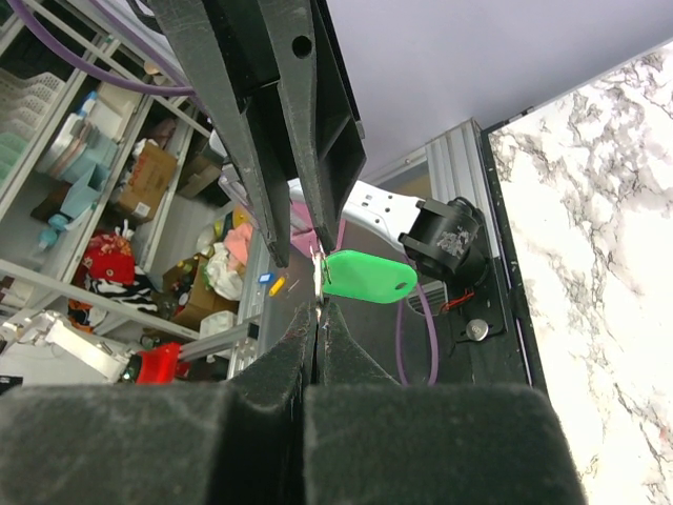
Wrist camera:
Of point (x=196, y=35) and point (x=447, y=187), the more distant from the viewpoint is point (x=447, y=187).
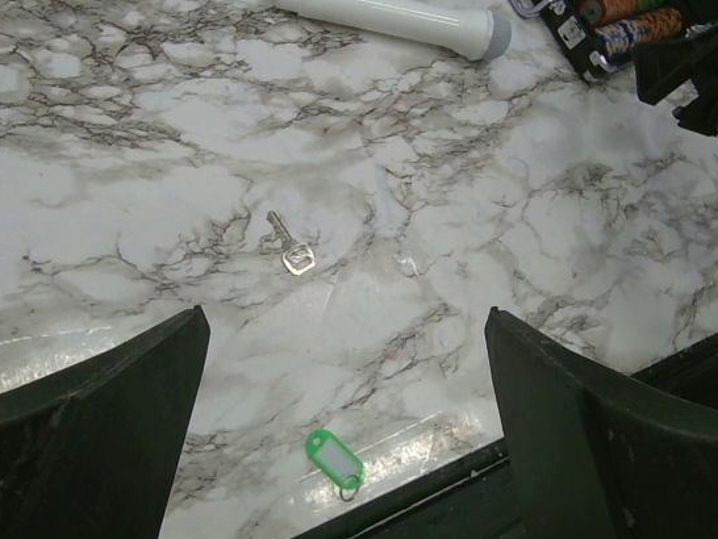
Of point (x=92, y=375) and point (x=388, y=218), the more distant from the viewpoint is point (x=388, y=218).
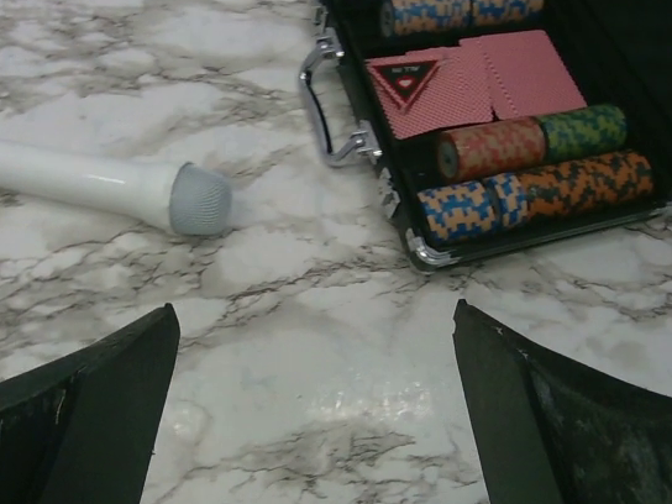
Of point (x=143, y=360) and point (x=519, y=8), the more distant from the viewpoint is point (x=519, y=8).
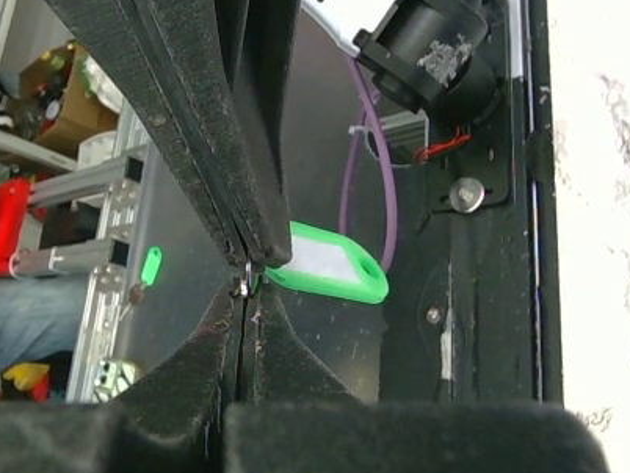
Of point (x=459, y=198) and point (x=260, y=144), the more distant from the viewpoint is point (x=459, y=198).
